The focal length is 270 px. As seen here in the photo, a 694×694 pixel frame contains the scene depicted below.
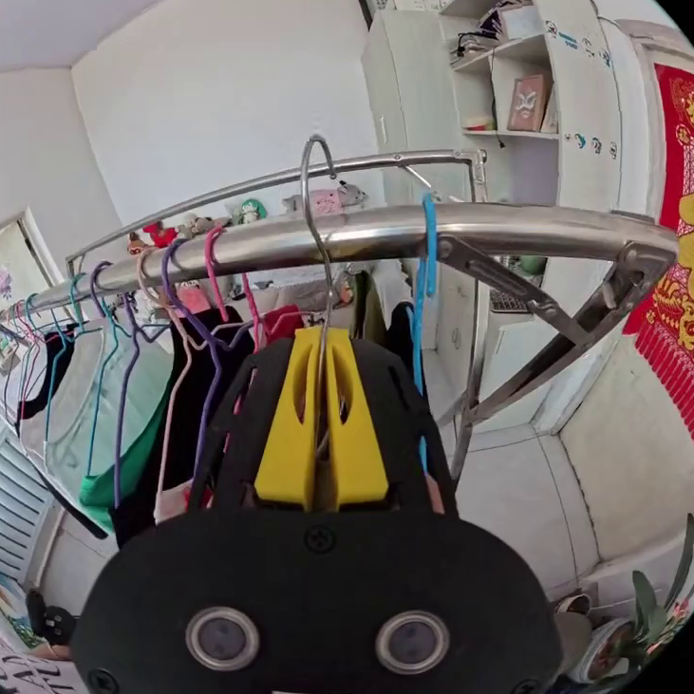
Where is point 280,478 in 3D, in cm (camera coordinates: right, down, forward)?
(-1.6, 3.4, 6.2)

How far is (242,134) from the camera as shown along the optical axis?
5.474ft

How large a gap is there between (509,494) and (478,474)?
0.198 meters

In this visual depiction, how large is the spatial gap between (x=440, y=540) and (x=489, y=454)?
59.89 inches

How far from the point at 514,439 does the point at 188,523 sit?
5.381ft

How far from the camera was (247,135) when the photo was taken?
66.23 inches

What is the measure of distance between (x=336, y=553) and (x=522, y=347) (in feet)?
3.420

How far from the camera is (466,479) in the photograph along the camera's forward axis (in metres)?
1.204

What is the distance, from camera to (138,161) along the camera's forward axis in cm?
159.7

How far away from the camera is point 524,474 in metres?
1.144

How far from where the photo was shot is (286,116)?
1.633 m

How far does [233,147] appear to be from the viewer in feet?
5.676

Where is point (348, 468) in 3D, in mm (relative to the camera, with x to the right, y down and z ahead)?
(1, 32, 66)

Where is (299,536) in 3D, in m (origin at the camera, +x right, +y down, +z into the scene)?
(-0.008, 0.039, 0.046)

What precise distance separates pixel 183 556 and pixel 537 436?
170.8 centimetres

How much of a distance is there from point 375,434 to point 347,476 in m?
0.015

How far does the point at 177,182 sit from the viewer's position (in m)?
1.833

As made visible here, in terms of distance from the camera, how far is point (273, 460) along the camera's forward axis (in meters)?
0.066
